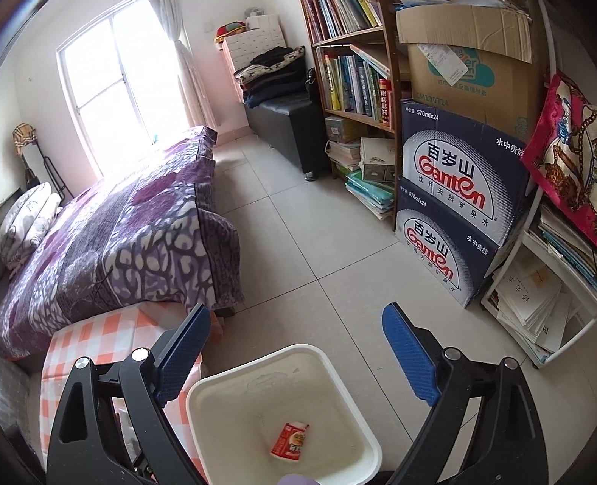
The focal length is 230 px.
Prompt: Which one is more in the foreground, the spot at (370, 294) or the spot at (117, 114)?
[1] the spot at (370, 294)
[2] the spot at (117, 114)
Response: [1]

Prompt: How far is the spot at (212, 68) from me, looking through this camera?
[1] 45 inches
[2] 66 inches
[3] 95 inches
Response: [2]

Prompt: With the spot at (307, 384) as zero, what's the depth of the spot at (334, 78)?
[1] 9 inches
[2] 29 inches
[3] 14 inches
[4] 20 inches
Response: [3]

